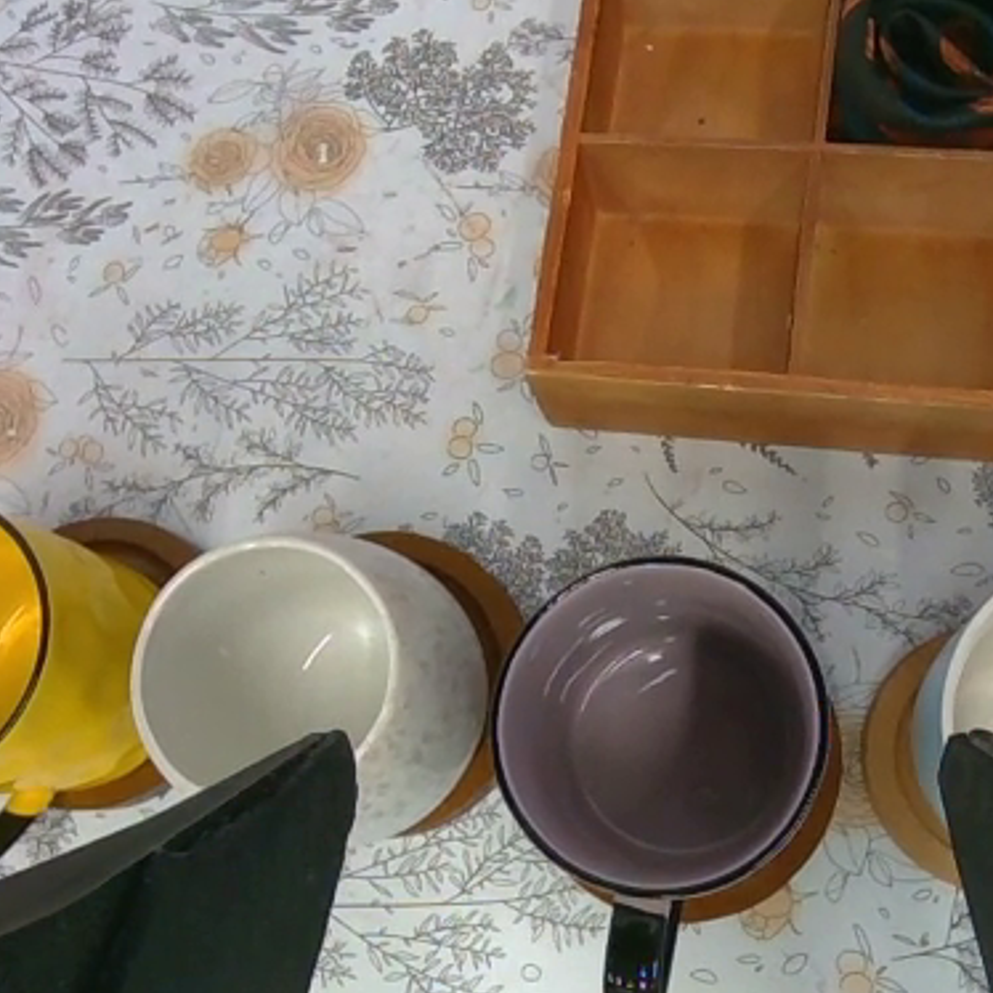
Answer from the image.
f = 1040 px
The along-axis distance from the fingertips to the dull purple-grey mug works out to 4.9 inches.
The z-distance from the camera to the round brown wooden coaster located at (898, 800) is 13.6 inches.
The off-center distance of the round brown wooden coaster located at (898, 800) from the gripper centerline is 3.2 inches right.
